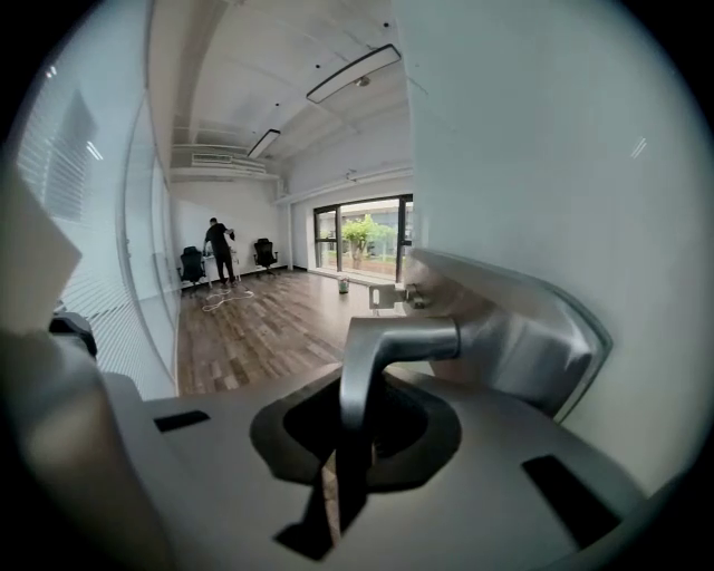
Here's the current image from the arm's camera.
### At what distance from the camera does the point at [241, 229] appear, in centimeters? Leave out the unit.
440.3

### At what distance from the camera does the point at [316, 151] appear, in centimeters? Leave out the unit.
360.3

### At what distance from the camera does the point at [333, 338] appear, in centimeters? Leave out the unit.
186.2

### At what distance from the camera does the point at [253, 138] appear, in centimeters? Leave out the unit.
295.1

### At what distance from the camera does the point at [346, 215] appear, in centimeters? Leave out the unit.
412.8

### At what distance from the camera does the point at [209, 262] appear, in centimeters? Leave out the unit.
359.0

